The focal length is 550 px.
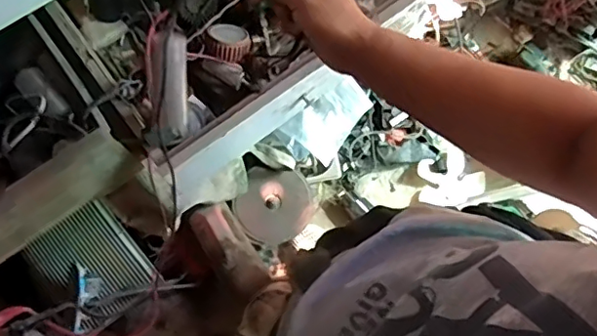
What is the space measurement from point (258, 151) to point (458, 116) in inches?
32.02

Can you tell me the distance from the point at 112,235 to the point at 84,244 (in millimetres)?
62

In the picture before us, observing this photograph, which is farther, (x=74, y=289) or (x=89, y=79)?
(x=74, y=289)

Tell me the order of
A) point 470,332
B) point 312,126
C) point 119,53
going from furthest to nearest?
point 312,126
point 119,53
point 470,332

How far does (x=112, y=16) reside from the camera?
2.732 feet

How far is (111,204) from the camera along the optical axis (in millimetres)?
1124

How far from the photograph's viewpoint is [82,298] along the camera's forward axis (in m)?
1.098

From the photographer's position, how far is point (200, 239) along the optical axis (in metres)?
1.188

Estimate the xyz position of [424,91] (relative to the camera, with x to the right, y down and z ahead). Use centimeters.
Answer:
(10.5, -6.4, 45.4)

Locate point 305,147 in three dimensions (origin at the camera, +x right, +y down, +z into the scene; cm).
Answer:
(1.6, -4.5, 122.6)

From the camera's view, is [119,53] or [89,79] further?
[119,53]

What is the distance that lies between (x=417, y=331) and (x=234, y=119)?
0.541m

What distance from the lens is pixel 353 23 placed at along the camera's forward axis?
468 millimetres

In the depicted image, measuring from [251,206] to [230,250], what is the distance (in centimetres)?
18.7

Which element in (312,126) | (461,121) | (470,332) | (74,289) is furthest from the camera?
(312,126)

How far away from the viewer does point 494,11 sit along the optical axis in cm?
143.7

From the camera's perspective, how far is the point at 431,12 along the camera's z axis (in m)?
1.298

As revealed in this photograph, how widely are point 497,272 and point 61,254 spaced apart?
1.080 m

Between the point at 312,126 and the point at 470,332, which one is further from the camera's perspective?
the point at 312,126

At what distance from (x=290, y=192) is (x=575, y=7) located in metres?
0.840

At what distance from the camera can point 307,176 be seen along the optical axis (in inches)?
51.58

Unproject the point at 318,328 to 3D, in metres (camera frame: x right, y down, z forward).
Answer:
(0.013, 0.108, 0.366)

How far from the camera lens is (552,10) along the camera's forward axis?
137.9cm
